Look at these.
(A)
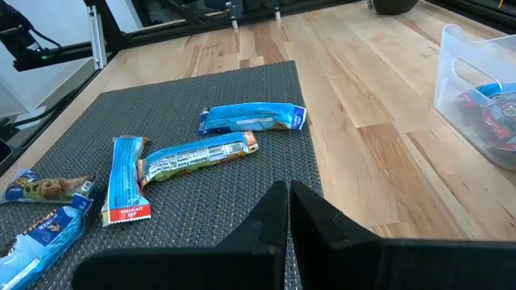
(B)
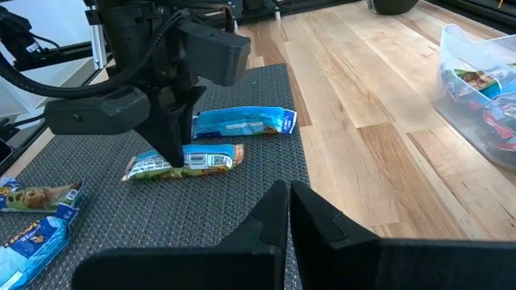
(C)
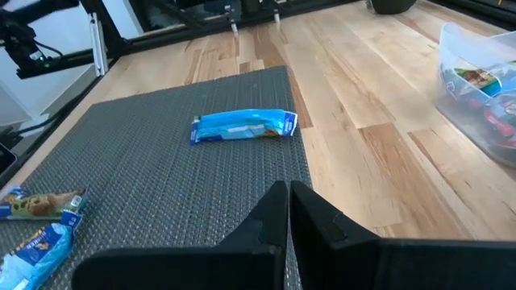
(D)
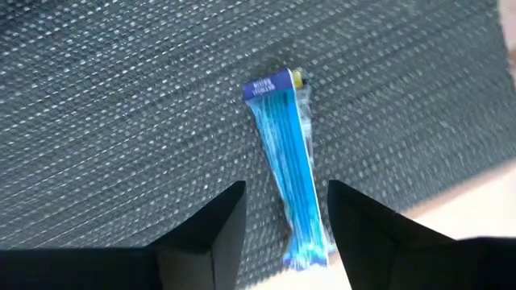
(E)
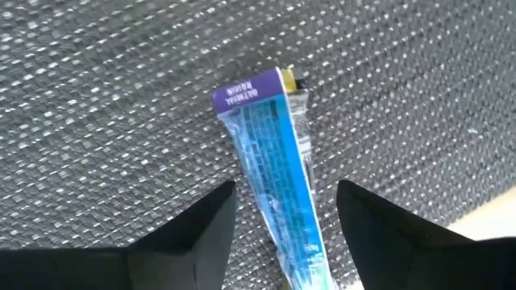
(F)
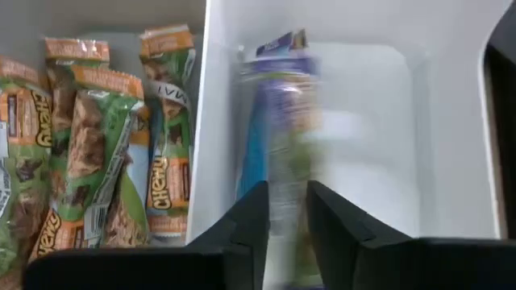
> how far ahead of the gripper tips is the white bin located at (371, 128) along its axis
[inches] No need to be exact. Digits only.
3
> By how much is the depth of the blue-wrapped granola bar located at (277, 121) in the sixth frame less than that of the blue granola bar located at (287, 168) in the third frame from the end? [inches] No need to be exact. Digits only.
2
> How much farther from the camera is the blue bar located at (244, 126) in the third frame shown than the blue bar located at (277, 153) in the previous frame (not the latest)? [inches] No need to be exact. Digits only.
8
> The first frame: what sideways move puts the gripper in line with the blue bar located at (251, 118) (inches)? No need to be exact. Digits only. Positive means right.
-1
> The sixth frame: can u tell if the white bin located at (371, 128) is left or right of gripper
right
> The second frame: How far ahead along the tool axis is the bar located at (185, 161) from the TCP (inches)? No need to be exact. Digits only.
6
